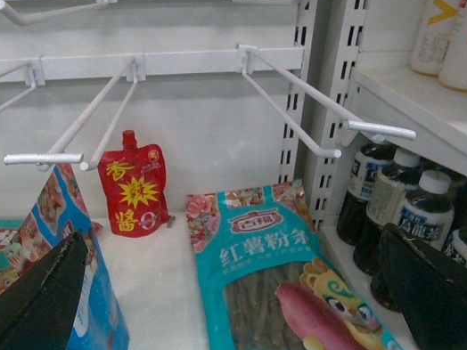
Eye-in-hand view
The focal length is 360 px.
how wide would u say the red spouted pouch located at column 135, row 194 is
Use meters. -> 0.092 m
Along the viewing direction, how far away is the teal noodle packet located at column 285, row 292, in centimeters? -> 41.0 cm
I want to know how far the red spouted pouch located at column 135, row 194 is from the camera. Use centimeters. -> 54.0 cm
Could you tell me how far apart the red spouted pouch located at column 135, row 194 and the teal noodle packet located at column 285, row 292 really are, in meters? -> 0.255 m
